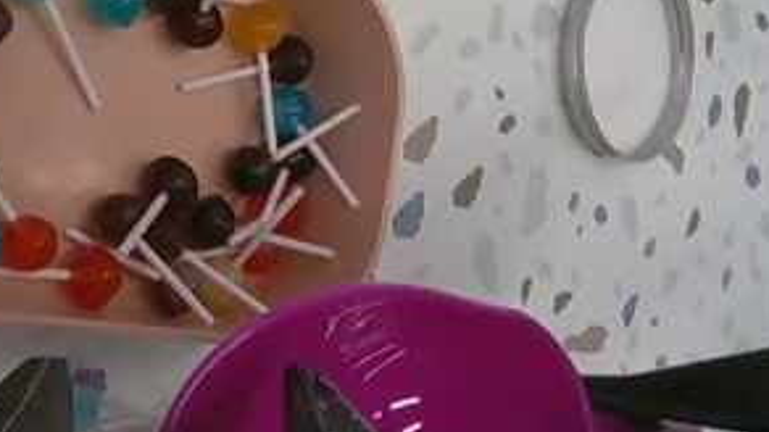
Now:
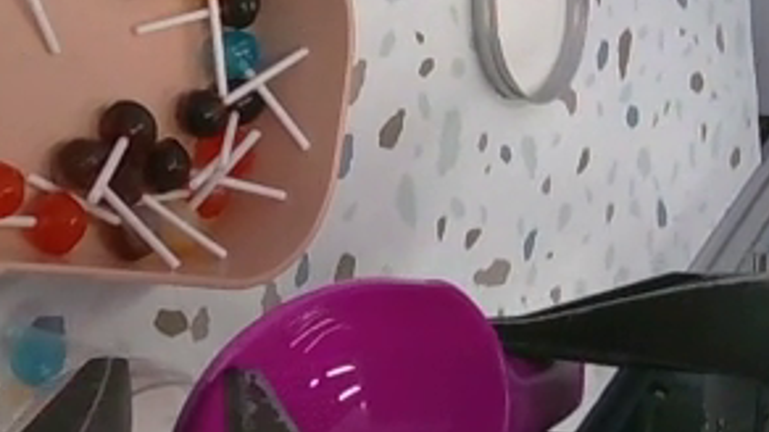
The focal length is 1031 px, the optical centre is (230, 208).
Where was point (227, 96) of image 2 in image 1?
[277, 152]
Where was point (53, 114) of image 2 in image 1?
[94, 170]
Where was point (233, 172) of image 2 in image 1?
[278, 229]
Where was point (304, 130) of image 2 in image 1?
[353, 187]
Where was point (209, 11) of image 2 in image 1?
[259, 68]
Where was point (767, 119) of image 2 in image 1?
out of view
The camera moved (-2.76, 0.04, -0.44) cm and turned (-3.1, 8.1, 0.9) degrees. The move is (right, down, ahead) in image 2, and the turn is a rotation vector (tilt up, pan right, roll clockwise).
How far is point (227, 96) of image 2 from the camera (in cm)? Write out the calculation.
Same point in image 1: (277, 152)
Lens distortion: small
With the camera's turn undone = (277, 152) rotated by (3.1, -8.1, -0.9) degrees = (129, 96)
Disparity in x = 129 − 227 = -98 px
Pixels from centre = 129 − 230 = -101 px
Depth = (focal length × move right − pixels from centre × move ahead) / disparity = (1031 × (-2.76) − (-101) × (-0.44)) / (-98) = (-2845.56 − 44.44) / (-98) = -2890 / (-98) = 29.5 cm
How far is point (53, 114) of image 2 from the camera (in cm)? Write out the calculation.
Same point in image 1: (94, 170)
Lens distortion: small
With the camera's turn undone = (94, 170) rotated by (3.1, -8.1, -0.9) degrees = (-60, 115)
Disparity in x = -60 − 53 = -113 px
Pixels from centre = -60 − 230 = -290 px
Depth = (focal length × move right − pixels from centre × move ahead) / disparity = (1031 × (-2.76) − (-290) × (-0.44)) / (-113) = (-2845.56 − 127.6) / (-113) = -2973.16 / (-113) = 26.3 cm
